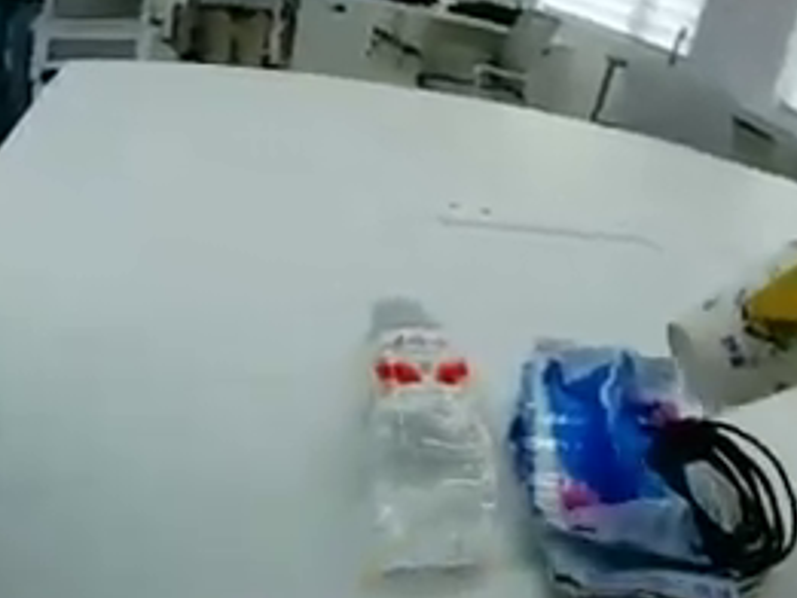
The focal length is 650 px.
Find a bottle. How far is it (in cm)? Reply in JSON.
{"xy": [419, 443], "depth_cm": 29.5}
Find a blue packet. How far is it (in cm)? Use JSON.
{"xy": [606, 489], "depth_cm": 31.3}
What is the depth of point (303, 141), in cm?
72.7
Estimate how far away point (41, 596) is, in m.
0.218
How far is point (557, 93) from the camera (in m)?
3.423
